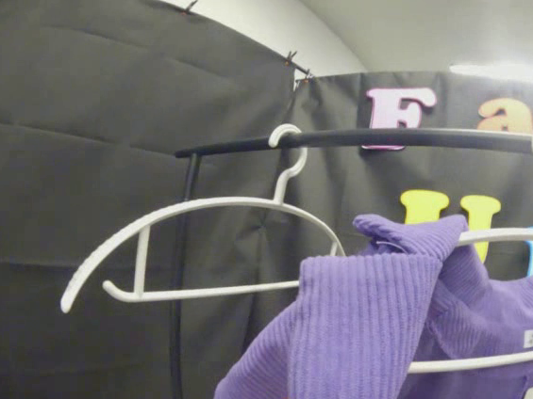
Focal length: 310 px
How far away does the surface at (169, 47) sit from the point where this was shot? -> 39.0 inches
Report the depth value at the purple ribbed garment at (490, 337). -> 5.5 inches
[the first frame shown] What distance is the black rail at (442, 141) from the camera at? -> 8.5 inches
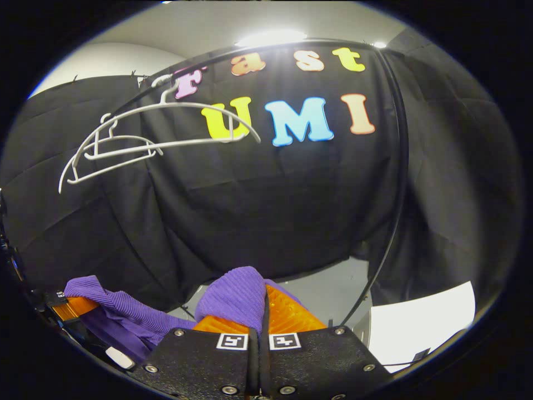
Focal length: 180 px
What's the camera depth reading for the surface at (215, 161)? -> 40.4 inches
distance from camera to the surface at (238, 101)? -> 36.1 inches
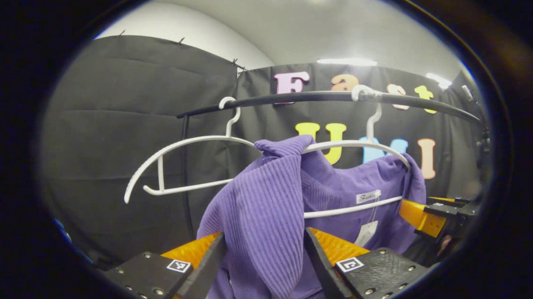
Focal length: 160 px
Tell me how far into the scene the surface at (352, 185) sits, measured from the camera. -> 7.9 inches
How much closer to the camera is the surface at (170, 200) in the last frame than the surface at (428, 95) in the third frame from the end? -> 10.8 inches
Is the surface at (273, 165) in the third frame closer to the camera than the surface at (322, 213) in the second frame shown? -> Yes
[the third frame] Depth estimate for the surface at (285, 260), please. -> 2.9 inches
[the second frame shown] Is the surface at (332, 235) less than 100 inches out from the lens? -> Yes
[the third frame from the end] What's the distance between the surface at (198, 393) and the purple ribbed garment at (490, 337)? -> 43.7 inches
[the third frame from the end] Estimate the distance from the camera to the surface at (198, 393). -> 34.7 inches
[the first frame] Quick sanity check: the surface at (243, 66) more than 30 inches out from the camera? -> Yes
